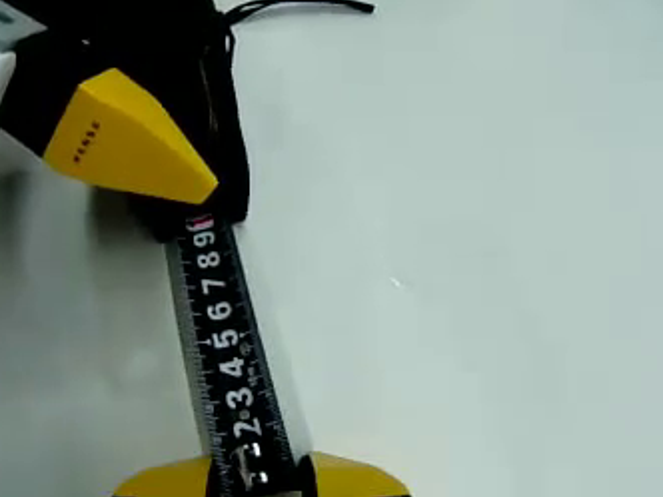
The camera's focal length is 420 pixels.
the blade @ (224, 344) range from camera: 0.124 meters
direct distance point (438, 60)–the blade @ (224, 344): 0.212 meters
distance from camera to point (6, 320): 0.134 meters
